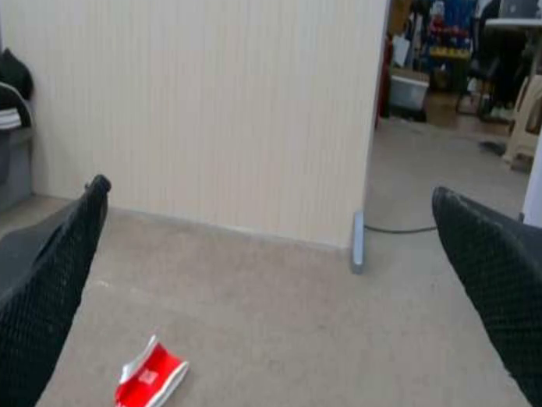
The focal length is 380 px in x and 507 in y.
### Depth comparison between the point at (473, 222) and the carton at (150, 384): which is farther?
The carton at (150, 384)

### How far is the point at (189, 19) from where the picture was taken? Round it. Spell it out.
One hundred twenty-four centimetres

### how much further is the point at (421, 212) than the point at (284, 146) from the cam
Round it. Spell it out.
Forty-seven centimetres

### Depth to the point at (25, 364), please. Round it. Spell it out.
Seven centimetres

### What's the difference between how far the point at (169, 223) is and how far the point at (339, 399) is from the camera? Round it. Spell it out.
Fifty-nine centimetres

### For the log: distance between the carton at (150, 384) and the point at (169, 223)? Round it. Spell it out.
Seventy-one centimetres

